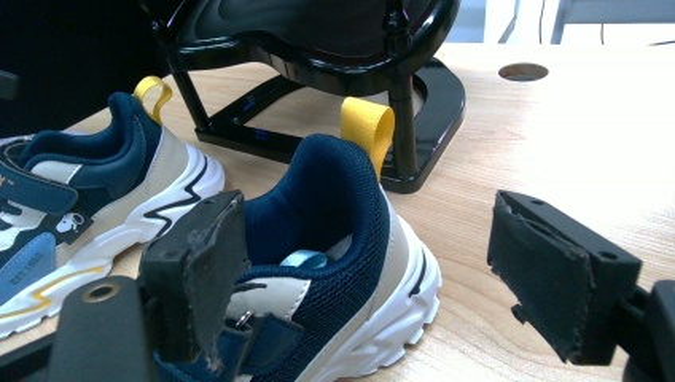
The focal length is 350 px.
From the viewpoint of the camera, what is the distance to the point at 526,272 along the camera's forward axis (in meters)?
0.082

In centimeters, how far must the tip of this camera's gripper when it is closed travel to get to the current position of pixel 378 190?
2.9

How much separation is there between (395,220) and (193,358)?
108 millimetres

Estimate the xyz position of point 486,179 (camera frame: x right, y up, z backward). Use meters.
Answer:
(0.115, 0.009, -0.265)

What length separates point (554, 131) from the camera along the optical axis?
0.294 m

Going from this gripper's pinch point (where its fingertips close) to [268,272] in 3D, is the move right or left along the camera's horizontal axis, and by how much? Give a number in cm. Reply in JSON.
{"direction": "left", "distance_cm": 3.1}

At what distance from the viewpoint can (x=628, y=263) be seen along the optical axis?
6.2 cm

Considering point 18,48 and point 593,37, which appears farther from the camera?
point 593,37

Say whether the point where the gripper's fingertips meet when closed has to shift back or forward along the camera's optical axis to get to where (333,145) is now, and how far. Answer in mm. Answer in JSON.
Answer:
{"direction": "forward", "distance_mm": 33}

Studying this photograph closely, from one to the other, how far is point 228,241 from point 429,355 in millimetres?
135

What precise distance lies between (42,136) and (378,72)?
241mm

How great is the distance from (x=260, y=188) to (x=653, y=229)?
27.8 centimetres

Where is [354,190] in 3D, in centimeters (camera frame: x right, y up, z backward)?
(0.7, 0.0, -13.8)

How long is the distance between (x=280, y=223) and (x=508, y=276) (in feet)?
0.355

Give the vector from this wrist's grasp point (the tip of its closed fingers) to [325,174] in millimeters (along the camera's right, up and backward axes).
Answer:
(-14, 13, -39)

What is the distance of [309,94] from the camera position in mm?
435

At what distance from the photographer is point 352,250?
13.4 cm

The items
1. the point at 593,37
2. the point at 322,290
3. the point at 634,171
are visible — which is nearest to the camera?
the point at 322,290

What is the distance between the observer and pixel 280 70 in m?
0.254

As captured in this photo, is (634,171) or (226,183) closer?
(634,171)

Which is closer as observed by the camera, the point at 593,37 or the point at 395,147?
the point at 395,147

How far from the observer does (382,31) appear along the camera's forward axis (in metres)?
0.220

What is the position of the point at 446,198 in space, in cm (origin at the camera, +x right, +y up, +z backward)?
(8.2, -0.6, -25.7)

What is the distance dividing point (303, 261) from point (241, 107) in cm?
30.2

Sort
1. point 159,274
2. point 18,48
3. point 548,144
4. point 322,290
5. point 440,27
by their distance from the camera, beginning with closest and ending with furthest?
point 159,274 → point 322,290 → point 440,27 → point 548,144 → point 18,48

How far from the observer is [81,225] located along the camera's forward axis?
0.229m

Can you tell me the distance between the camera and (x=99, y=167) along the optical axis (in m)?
0.228
